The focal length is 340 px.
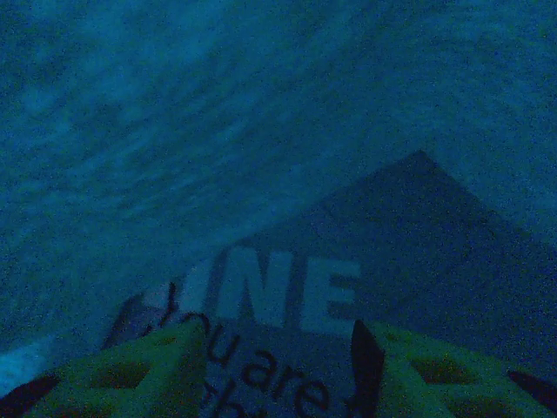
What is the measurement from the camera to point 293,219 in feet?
0.566

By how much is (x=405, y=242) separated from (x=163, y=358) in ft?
0.418

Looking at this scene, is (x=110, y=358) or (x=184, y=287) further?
(x=184, y=287)

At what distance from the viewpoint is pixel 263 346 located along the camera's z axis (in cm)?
14.5

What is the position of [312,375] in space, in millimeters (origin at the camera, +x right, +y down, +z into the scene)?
(15, 67, 138)

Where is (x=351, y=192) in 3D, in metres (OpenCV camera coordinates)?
(0.040, -0.009, 0.178)

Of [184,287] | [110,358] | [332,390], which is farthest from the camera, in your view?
[184,287]

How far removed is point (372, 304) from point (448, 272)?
0.127 feet

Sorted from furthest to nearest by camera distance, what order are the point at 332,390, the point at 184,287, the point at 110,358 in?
the point at 184,287 > the point at 332,390 > the point at 110,358

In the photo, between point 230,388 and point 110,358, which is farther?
point 230,388

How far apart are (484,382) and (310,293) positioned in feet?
0.318

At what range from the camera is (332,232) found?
168 millimetres

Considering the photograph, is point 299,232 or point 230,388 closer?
point 230,388

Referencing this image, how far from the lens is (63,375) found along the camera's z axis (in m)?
0.064

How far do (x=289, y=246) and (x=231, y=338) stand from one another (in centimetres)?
4.9

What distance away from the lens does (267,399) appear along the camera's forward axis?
0.135 m

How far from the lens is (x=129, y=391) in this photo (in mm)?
60

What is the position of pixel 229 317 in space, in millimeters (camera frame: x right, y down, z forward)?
(-20, 47, 151)

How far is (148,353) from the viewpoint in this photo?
0.072m

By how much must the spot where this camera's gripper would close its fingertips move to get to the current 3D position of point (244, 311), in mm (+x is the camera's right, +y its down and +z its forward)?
(-15, 10, 59)

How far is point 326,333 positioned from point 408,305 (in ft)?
0.125

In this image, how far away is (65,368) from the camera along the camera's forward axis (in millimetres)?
66

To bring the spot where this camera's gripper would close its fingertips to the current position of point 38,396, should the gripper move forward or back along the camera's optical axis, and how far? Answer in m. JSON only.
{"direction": "back", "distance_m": 0.035}

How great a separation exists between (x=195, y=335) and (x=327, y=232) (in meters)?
0.099

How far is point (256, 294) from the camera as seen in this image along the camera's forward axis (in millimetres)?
156

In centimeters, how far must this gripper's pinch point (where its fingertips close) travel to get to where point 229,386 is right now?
6.1

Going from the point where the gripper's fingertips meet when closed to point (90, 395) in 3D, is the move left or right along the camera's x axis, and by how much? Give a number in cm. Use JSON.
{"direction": "left", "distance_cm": 3.3}
